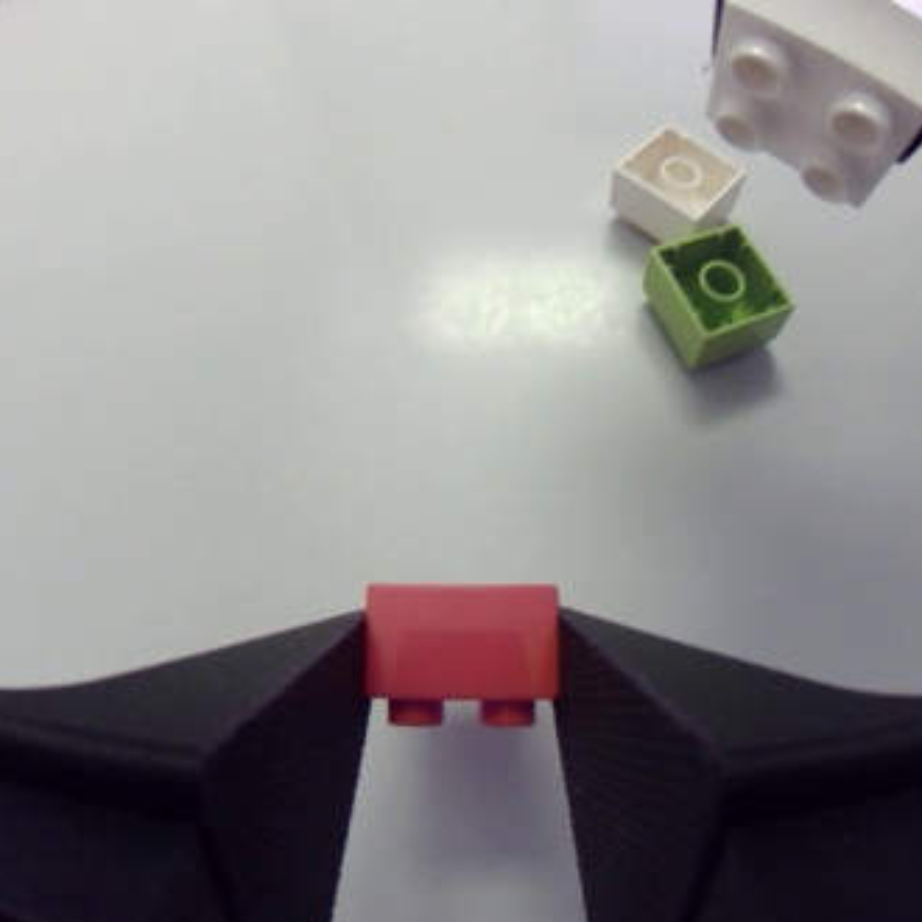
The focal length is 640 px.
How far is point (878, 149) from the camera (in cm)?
6.4
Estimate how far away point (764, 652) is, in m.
0.15
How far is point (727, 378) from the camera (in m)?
0.17
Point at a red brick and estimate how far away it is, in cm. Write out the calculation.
Position in the image: (462, 641)
Endpoints: (461, 585), (461, 699)
Apparent size = 699 - 585 = 114 px
True size ≈ 2.0 cm
Depth = focal length · true size / apparent size = 640 · 2.0 / 114 = 11.2 cm
